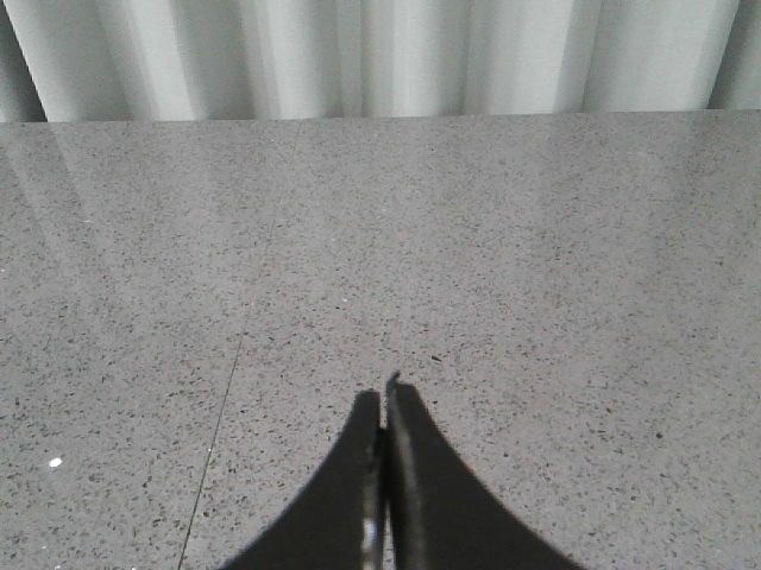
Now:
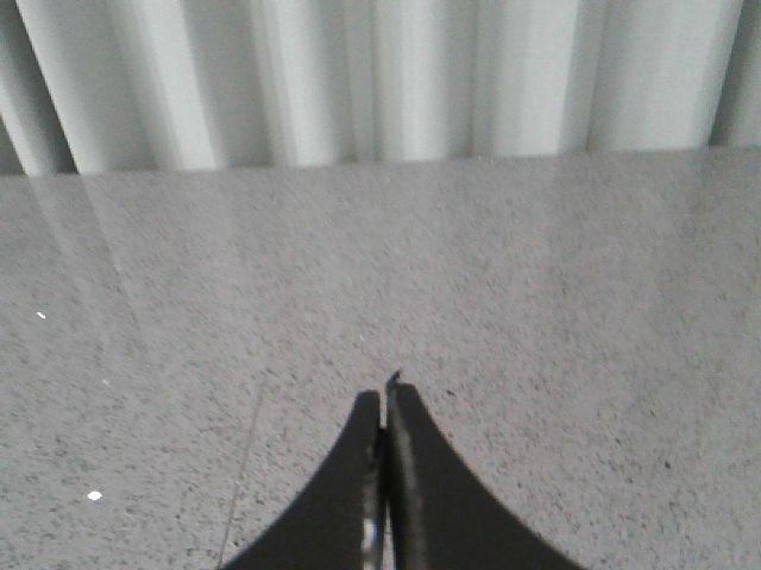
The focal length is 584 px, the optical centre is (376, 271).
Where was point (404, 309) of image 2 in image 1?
[389, 271]
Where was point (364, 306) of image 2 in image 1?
[347, 267]
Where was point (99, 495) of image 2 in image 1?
[59, 462]
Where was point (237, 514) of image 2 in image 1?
[207, 483]
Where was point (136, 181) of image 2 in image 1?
[108, 131]
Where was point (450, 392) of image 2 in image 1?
[435, 357]
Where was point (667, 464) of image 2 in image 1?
[659, 435]
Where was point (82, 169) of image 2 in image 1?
[51, 118]
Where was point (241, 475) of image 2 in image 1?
[213, 442]
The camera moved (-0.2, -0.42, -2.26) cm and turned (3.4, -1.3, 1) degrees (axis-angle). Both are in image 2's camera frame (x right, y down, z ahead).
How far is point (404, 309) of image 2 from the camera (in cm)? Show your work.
Match in image 1: (389, 271)
Lens distortion: small
Corrected for the turn = (389, 271) rotated by (-3.4, 1.3, -1) degrees = (403, 305)
Disparity in y = 305 − 309 = -4 px, too small to triangulate
Depth by eye ≈ 44.9 cm
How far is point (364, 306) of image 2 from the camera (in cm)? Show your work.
Match in image 1: (347, 267)
Lens distortion: small
Corrected for the turn = (347, 267) rotated by (-3.4, 1.3, -1) degrees = (360, 302)
Disparity in x = 360 − 364 = -4 px, too small to triangulate
Depth by eye ≈ 45.4 cm
